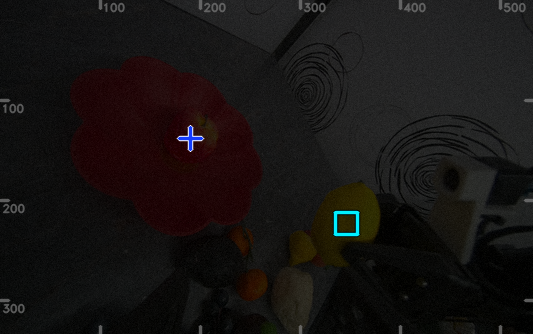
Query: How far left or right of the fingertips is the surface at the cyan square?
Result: 3.1 inches right
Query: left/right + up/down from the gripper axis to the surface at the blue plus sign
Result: 3.9 inches left, 0.4 inches up
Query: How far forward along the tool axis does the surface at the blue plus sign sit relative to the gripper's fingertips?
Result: 7.2 inches
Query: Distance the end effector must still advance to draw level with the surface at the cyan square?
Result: 2.9 inches
